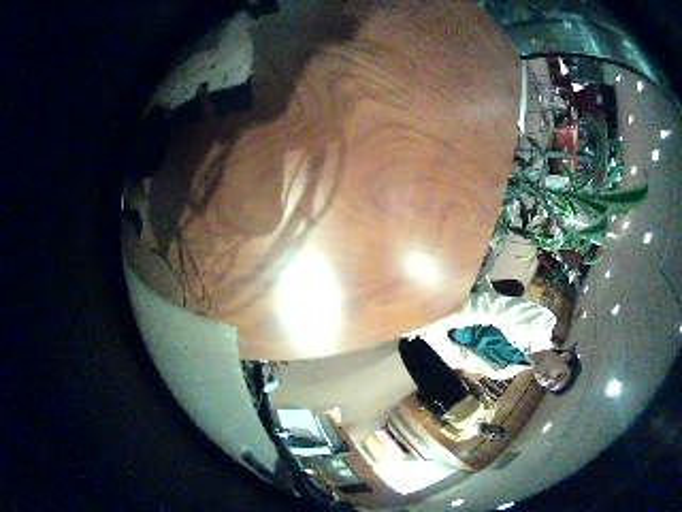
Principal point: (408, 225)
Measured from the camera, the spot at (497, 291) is twenty-eight inches away.
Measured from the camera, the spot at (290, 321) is four inches away.
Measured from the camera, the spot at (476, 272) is eleven inches away.
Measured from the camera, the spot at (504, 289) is twenty-eight inches away.
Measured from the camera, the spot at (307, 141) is three inches away.
